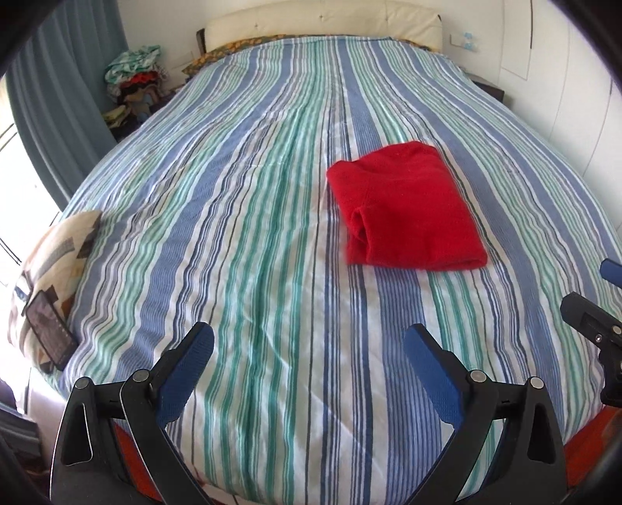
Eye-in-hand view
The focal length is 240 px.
Q: Tell me how far into the scene the striped bed cover @ (252, 232) sits, measured from the camera.
A: 32.2 centimetres.
Q: Find the depth of the red garment @ (405, 205).
A: 28.2 centimetres.
Q: Which of point (501, 347) or point (273, 454) is the shorter distance from the camera?
A: Point (273, 454).
Q: As seen in the photo, which lies farther from the camera: point (229, 348) or point (254, 171)?
A: Point (254, 171).
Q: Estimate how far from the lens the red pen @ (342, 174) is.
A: No red pen in view.
